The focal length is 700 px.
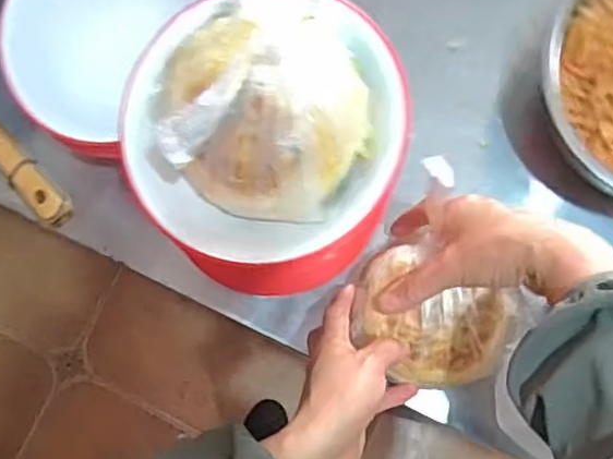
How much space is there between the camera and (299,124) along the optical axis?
0.388m

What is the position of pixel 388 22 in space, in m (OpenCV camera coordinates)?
(0.065, -0.173, 0.672)

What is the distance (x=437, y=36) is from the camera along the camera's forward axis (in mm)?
663

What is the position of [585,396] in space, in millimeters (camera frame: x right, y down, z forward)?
(143, 90, 385)

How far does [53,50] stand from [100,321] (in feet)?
3.095

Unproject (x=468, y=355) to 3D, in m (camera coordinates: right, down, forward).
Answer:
(0.116, 0.095, 0.530)

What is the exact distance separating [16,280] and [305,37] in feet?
3.867

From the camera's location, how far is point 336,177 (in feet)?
1.348

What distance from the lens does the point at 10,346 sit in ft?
4.501

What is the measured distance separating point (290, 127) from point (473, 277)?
0.547 feet

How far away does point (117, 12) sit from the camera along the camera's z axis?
542 millimetres

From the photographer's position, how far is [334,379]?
447 mm

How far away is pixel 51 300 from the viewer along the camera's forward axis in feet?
4.549

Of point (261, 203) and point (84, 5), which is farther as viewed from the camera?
point (84, 5)

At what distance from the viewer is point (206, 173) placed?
0.414m

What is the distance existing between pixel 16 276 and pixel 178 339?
1.189 feet

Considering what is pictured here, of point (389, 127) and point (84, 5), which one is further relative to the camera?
point (84, 5)

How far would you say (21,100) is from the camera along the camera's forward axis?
20.95 inches

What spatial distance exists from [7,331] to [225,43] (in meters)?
1.178

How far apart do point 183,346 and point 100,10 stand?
93.5cm
